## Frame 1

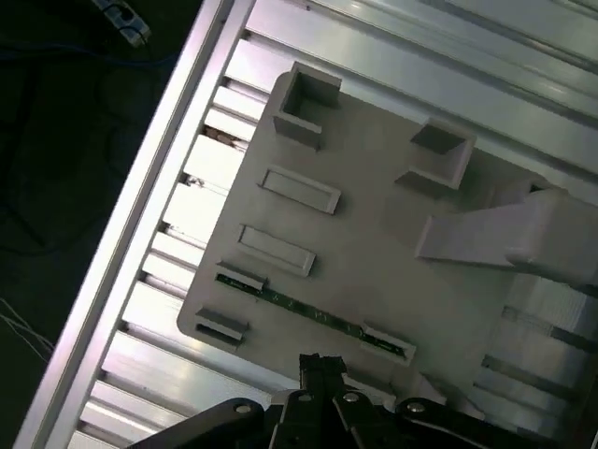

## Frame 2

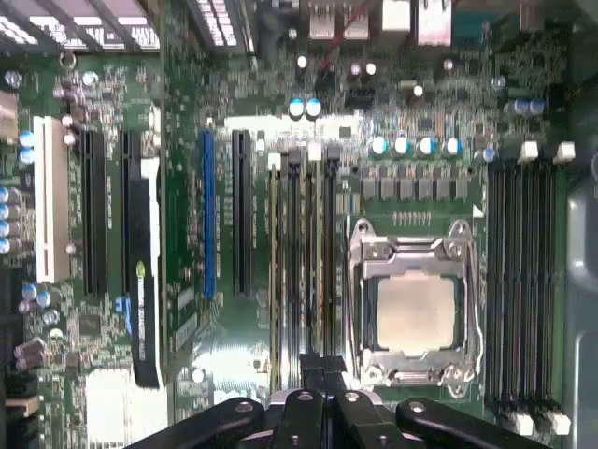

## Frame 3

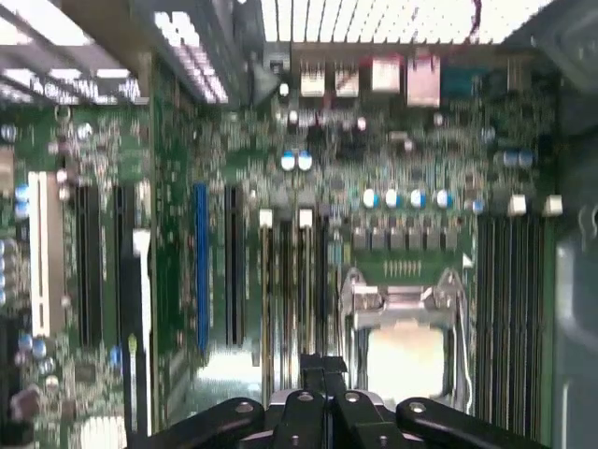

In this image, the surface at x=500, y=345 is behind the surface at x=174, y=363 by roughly 5.2cm.
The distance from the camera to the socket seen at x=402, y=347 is 20.7cm.
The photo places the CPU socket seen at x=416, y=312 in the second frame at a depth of 20.4cm.
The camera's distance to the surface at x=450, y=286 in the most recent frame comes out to 21.2cm.
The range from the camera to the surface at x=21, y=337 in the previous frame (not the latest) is 20.3cm.
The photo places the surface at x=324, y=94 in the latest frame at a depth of 19.7cm.
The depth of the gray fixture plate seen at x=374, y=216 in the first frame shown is 26.9cm.
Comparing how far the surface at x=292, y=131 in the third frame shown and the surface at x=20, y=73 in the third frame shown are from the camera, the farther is the surface at x=292, y=131 in the third frame shown.
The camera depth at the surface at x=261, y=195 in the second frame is 20.7cm.
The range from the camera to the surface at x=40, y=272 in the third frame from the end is 108.7cm.
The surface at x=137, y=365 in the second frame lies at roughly 14.0cm from the camera.
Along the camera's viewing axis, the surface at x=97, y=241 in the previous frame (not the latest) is 20.2cm out.
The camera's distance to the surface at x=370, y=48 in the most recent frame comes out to 17.8cm.
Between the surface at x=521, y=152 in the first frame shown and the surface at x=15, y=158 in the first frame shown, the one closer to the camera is the surface at x=521, y=152 in the first frame shown.
